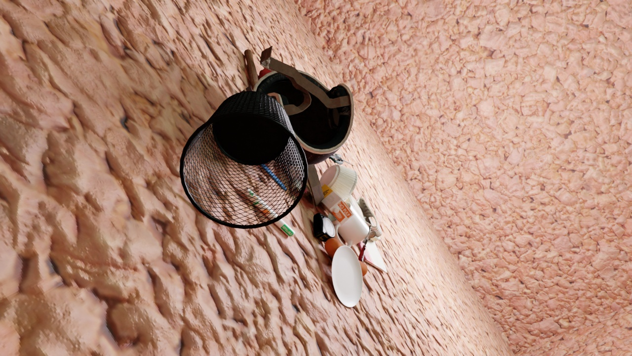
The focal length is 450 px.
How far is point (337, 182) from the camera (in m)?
1.231
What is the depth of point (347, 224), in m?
1.152
